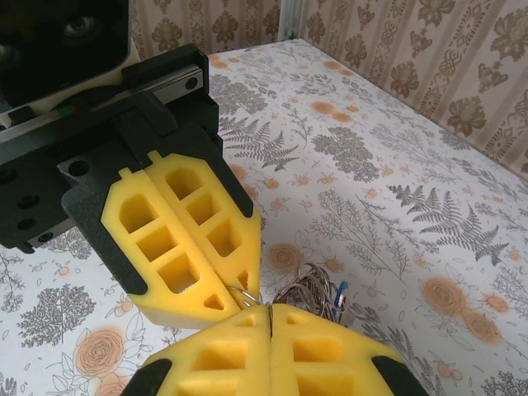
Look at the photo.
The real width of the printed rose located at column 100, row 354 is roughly four centimetres.
